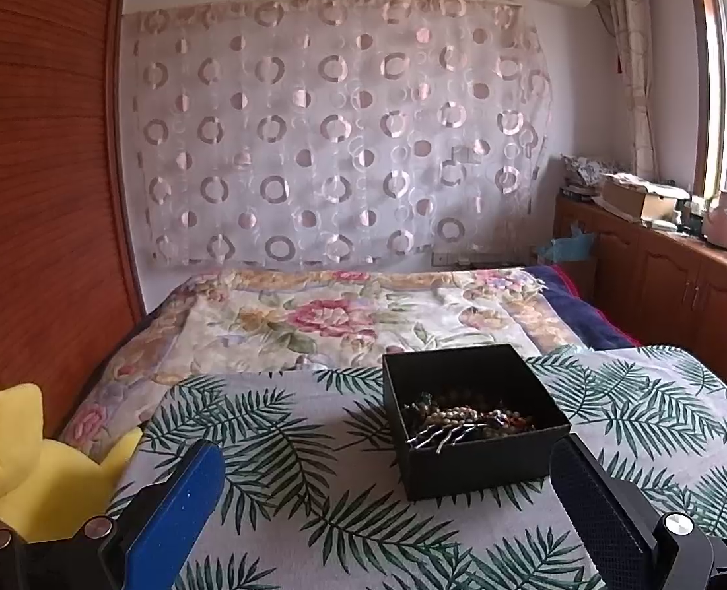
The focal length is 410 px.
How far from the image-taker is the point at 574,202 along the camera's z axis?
1986 millimetres

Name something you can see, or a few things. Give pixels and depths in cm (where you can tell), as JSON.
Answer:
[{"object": "floral quilt", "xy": [337, 313], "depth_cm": 125.4}, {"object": "yellow plush toy", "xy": [13, 491]}, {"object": "cluttered wooden cabinet", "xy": [687, 280], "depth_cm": 121.4}, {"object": "black open box", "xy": [482, 465], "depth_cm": 26.6}]

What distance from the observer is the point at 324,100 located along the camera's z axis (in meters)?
1.901

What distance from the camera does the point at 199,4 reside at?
1.620m

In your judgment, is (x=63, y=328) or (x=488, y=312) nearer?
(x=63, y=328)

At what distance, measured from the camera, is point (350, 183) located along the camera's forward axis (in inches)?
81.64

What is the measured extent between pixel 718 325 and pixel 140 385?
1798 mm

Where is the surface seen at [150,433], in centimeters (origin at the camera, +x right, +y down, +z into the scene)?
(-21.1, 13.1, 34.3)

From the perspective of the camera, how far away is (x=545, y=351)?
98.4 centimetres

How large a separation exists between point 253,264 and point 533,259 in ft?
5.061

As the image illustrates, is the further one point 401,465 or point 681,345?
point 681,345

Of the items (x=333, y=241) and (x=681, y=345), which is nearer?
(x=681, y=345)

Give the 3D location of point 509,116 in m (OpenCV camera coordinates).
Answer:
(0.773, -0.986, 1.959)

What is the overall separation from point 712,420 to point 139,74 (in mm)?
2521

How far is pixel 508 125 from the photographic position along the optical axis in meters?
1.978

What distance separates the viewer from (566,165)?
6.747 ft

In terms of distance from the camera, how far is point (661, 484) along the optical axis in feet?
0.825

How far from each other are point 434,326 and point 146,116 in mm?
1860
